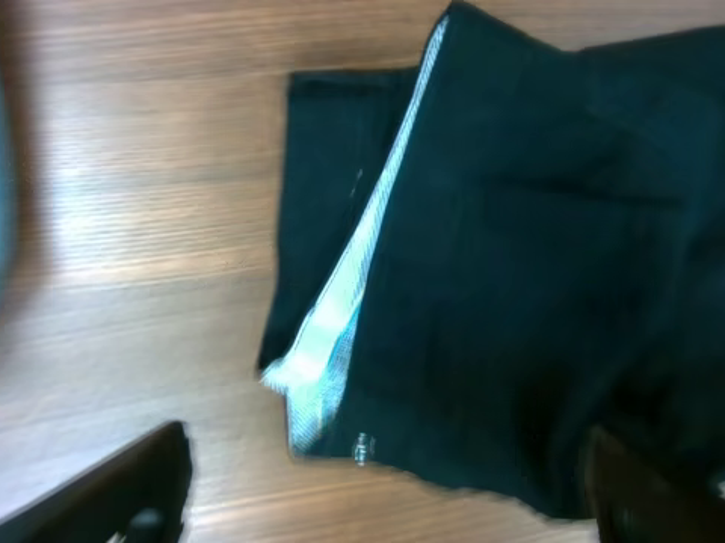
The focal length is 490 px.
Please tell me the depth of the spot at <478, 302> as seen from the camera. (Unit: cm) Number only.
29.7

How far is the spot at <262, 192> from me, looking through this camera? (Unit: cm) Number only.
26.7

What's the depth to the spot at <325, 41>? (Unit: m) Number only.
0.260

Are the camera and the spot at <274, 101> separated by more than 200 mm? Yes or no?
Yes.

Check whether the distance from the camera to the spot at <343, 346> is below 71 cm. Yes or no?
Yes.

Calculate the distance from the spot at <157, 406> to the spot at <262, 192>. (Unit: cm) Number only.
13.1

